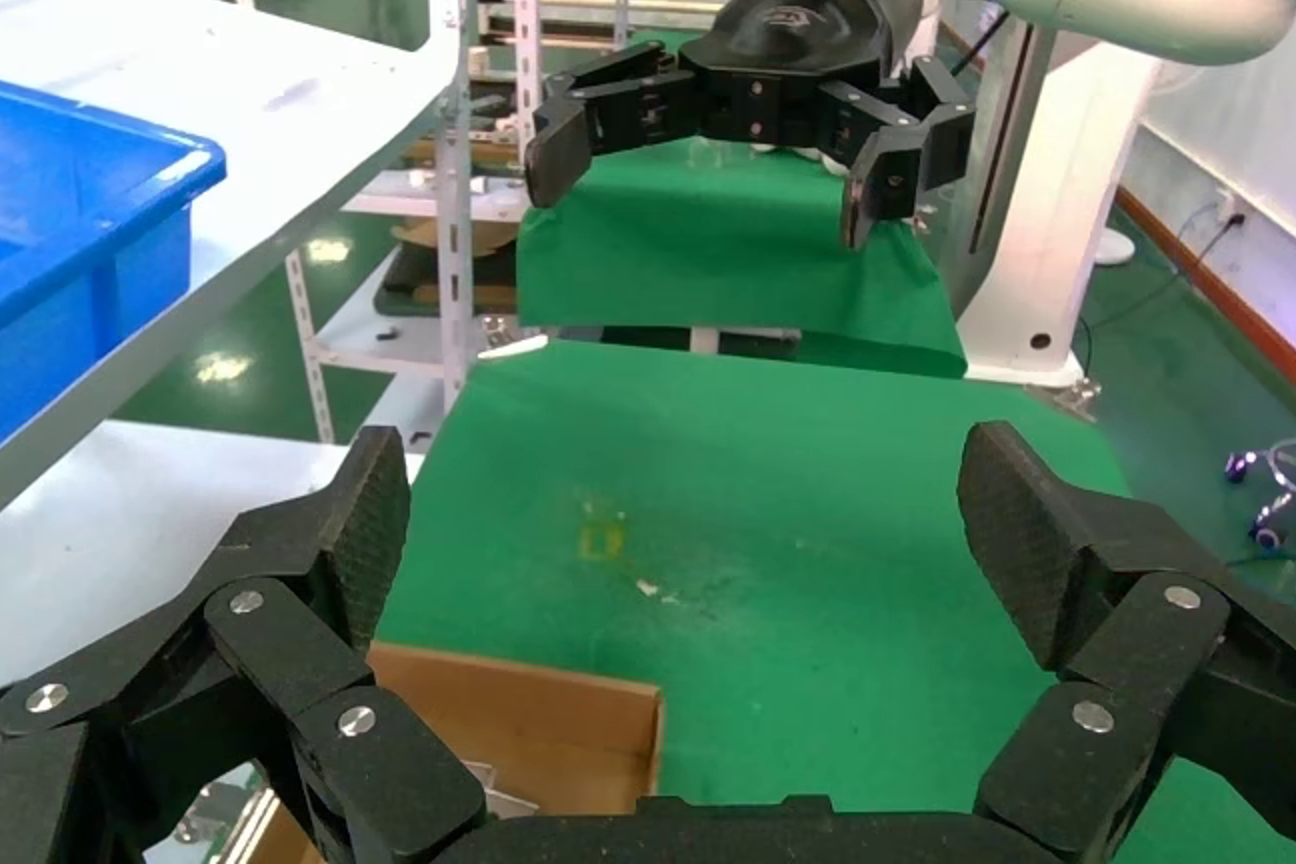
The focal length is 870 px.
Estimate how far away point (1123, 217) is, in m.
3.44
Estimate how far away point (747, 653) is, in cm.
57.9
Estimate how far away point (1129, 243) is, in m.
3.14
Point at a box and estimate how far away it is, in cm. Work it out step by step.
Pixel: (559, 725)
Endpoints: (501, 789), (521, 665)
Apparent span = √((521 − 501)² + (789 − 665)²) = 126 px
True span ≈ 7.0 cm
Distance from the camera = focal length × true span / apparent span = 870 × 7.0 / 126 = 48.3 cm
